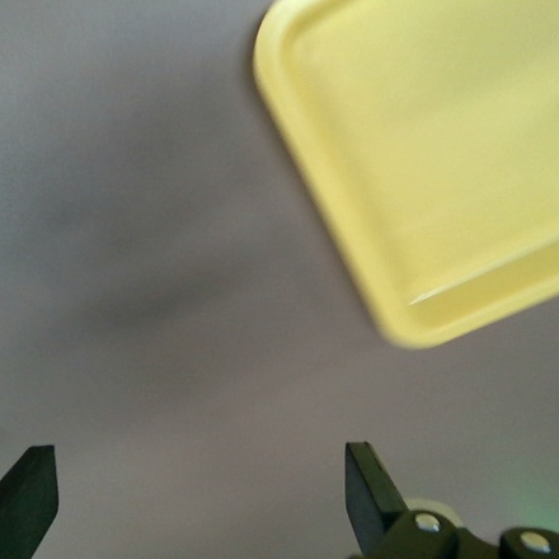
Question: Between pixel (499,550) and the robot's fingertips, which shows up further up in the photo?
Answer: The robot's fingertips are further up in the photo.

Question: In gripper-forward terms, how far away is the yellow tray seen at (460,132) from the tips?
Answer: 6.9 in from the fingertips.

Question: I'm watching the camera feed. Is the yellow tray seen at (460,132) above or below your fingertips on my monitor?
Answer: The yellow tray seen at (460,132) appears above the fingertips in the picture.

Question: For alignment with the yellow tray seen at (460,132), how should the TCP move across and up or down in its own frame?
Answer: The gripper should go 6.4 in right and 5.3 in up.

